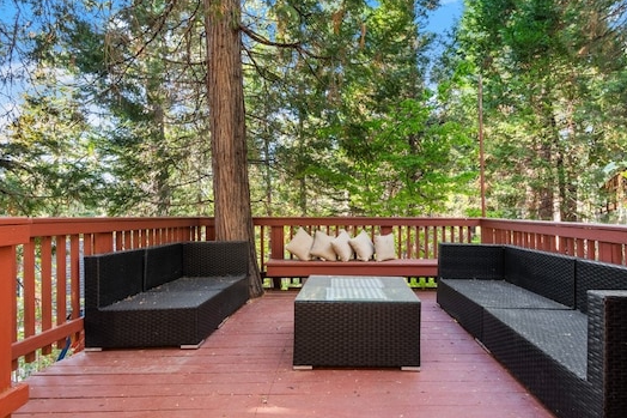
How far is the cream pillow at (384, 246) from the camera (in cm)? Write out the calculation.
Opposite edges: (385, 234), (385, 260)
Physical span ≈ 32.8 cm
Apparent span = 260 - 234 = 26 px
Focal length ≈ 390 px
Distance from the camera = focal length · physical span / apparent span = 390 · 32.8 / 26 = 492.0 cm
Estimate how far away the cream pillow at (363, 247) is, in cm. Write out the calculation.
Opposite edges: (357, 234), (369, 260)
Physical span ≈ 35.2 cm
Apparent span = √((369 - 357)² + (260 - 234)²) = 29 px
Distance from the camera = focal length · physical span / apparent span = 390 · 35.2 / 29 = 473.4 cm
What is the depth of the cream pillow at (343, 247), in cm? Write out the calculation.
Opposite edges: (341, 230), (347, 261)
Physical span ≈ 39.1 cm
Apparent span = √((347 - 341)² + (261 - 230)²) = 32 px
Distance from the camera = focal length · physical span / apparent span = 390 · 39.1 / 32 = 476.5 cm
